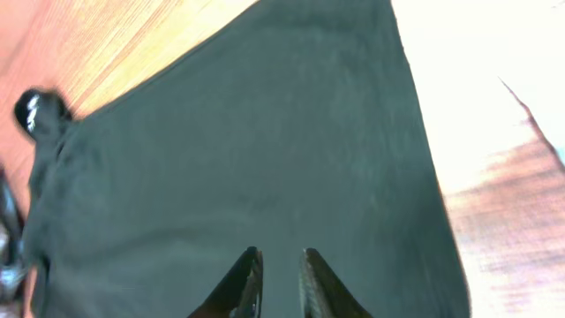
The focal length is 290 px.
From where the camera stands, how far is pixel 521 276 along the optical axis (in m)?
0.15

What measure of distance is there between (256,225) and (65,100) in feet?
1.15

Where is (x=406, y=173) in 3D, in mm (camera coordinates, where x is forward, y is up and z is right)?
(176, -10, 78)

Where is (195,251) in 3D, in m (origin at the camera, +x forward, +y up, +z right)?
(0.284, -0.093, -0.084)

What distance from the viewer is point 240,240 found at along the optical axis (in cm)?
25.2

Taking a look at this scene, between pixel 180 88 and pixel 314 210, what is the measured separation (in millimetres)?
173

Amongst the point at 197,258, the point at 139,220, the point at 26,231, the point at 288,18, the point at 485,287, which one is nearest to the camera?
the point at 485,287

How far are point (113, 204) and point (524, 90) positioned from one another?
404 millimetres

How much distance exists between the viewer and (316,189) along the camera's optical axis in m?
0.21

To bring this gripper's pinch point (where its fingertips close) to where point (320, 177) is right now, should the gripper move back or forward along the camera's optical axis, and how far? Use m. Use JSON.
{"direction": "forward", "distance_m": 0.112}

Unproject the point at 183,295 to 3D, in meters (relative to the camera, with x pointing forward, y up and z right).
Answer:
(0.300, -0.145, -0.102)

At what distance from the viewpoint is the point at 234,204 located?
0.25 metres

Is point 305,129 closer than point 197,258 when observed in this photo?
Yes

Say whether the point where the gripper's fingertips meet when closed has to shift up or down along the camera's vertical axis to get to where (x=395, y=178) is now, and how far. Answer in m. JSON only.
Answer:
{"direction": "up", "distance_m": 0.022}

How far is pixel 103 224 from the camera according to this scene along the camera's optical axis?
373 millimetres

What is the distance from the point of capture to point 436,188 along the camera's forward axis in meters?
0.17

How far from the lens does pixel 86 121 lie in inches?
14.69

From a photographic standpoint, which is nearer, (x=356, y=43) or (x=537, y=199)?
(x=537, y=199)

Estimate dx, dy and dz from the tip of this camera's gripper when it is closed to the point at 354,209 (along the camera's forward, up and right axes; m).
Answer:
(0.101, -0.001, 0.051)

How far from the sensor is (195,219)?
0.28m

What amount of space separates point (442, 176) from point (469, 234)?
0.117ft

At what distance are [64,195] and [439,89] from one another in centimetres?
50.1

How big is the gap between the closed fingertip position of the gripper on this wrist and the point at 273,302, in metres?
0.17

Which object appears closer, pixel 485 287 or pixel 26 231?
pixel 485 287

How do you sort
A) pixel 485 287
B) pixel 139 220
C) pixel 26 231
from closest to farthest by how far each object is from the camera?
pixel 485 287
pixel 139 220
pixel 26 231

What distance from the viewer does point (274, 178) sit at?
227mm

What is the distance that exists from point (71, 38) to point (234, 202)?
0.33 metres
